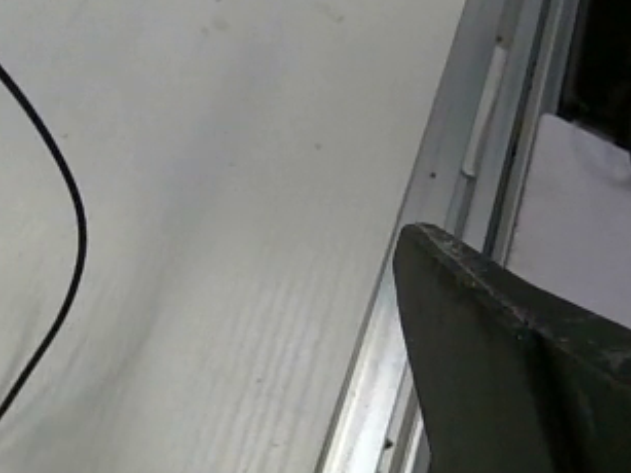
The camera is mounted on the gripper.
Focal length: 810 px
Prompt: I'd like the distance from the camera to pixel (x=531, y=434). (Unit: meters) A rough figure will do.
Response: 0.10 m.

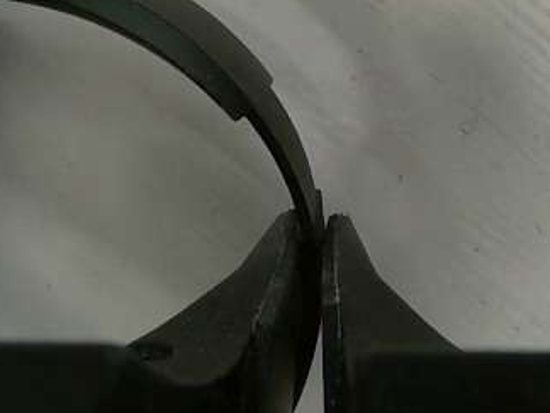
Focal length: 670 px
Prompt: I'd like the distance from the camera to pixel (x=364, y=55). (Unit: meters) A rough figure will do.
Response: 0.17 m.

